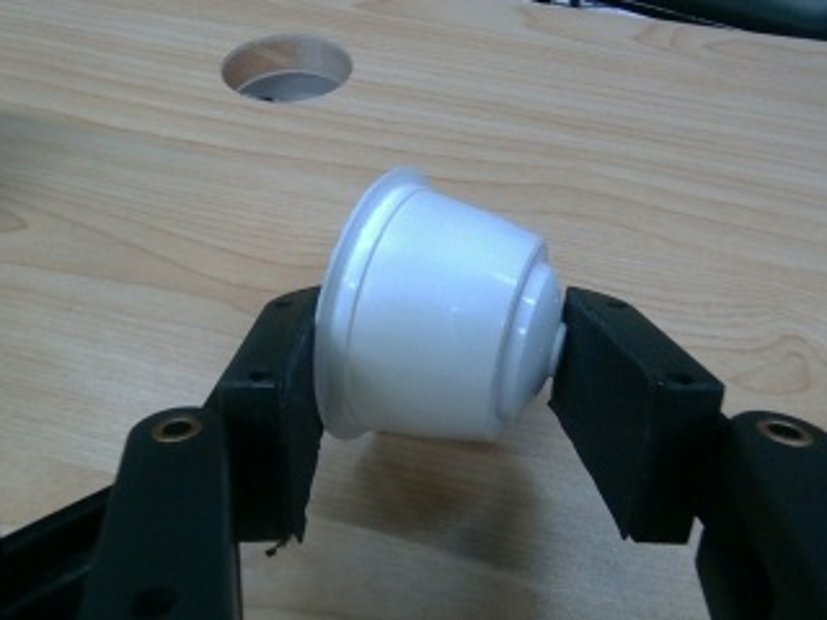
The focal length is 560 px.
Input: Is the small white plastic capsule near <435, 321>'s width under 7.6 cm? Return a boolean.
Output: true
Input: Tell me the distance between the camera and the small white plastic capsule near <435, 321>.
Output: 8.0 cm
